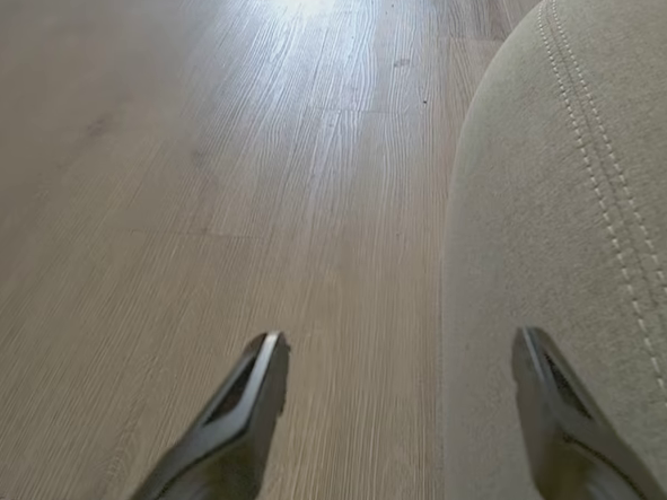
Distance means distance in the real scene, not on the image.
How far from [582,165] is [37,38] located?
112.0 cm

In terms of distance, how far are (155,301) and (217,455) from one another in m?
0.540

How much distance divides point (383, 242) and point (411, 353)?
6.25 inches

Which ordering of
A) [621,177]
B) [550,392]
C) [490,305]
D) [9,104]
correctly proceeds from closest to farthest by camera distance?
[550,392], [621,177], [490,305], [9,104]

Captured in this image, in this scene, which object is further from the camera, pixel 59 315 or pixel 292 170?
pixel 292 170

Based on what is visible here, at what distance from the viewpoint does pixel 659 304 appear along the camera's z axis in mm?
141

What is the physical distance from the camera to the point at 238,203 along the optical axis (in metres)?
0.712

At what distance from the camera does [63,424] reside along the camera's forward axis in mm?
501

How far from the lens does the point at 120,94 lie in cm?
91.4

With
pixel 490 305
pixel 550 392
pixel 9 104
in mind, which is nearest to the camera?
pixel 550 392

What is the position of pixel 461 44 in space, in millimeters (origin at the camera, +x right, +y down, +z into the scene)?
(239, -383, 1034)

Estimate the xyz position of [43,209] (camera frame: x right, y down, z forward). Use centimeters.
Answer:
(-34.6, -4.8, 71.2)

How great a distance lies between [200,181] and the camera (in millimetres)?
746

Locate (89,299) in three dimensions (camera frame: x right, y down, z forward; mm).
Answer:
(-247, 52, 603)

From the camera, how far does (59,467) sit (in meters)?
0.473

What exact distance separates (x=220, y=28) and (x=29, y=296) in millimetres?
672

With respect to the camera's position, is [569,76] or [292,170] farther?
[292,170]

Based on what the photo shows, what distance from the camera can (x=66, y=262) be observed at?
0.645m

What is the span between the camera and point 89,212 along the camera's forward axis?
2.317ft

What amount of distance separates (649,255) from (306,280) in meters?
0.475

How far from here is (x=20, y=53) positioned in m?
1.024

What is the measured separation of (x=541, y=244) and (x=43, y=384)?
1.603ft

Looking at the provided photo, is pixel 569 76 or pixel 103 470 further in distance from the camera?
pixel 103 470
